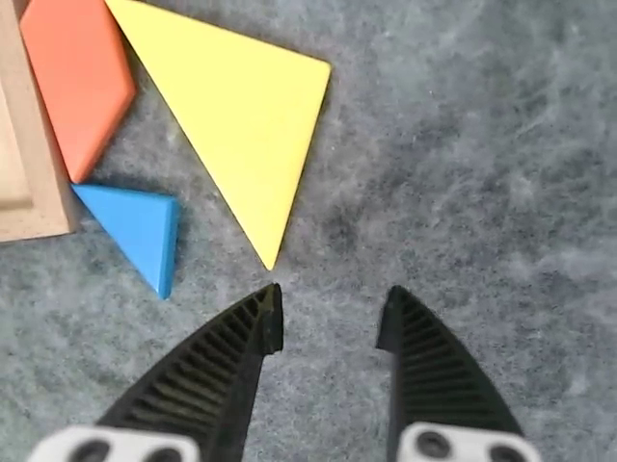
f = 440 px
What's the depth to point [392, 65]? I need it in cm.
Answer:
roughly 14.2 cm
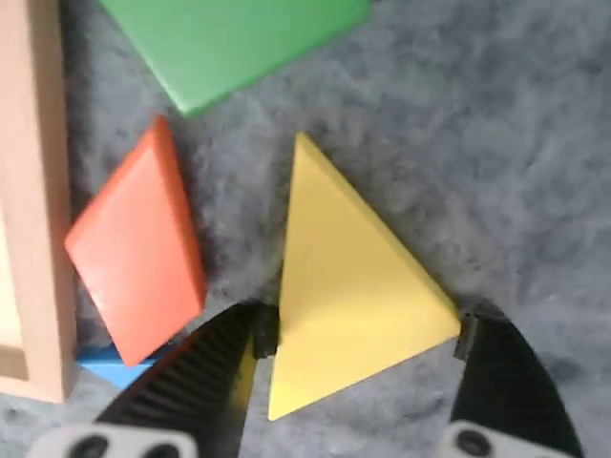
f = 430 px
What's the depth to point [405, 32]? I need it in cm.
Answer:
roughly 7.6 cm
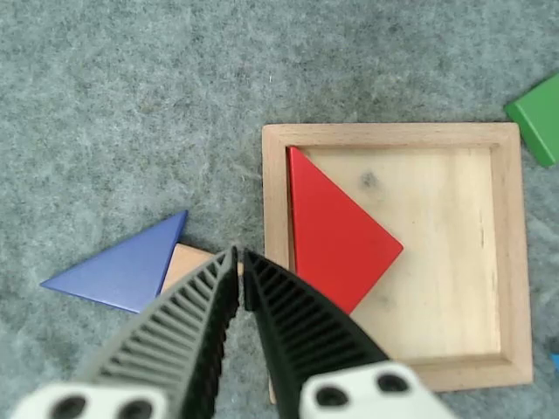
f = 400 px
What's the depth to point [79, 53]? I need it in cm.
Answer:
roughly 15.8 cm
